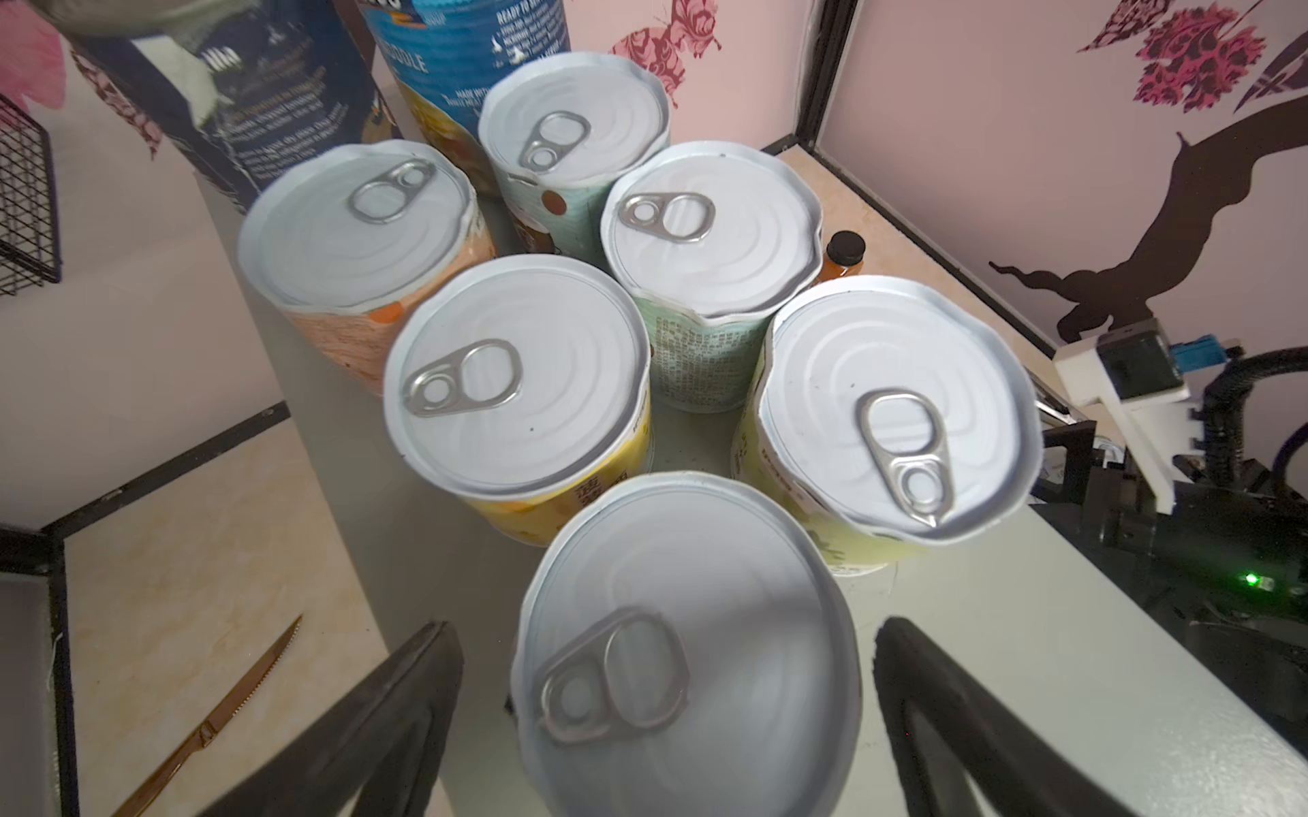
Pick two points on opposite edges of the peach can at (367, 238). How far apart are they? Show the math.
Real size: about 7.6 cm
Edges: (294, 327), (439, 153)
Size in the image = sqrt((439 - 294)^2 + (327 - 153)^2) = 226 px
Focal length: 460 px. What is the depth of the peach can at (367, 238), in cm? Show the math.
Depth = focal length * real size / size in the image = 460 * 7.6 / 226 = 15.5 cm
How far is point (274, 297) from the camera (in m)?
0.14
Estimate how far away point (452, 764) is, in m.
0.14
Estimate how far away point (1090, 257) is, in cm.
57.1
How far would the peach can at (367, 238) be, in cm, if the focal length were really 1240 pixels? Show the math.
Depth = focal length * real size / size in the image = 1240 * 7.6 / 226 = 41.7 cm
